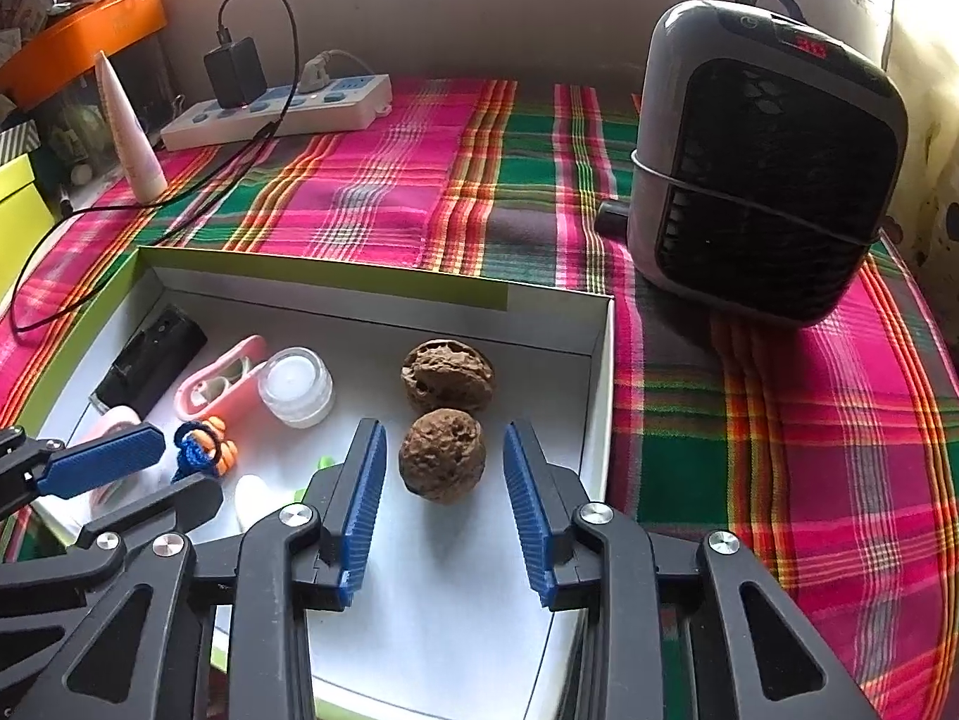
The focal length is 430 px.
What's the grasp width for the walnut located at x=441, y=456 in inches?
1.0
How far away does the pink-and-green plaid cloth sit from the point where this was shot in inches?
10.7
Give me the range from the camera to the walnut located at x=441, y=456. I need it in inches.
4.9
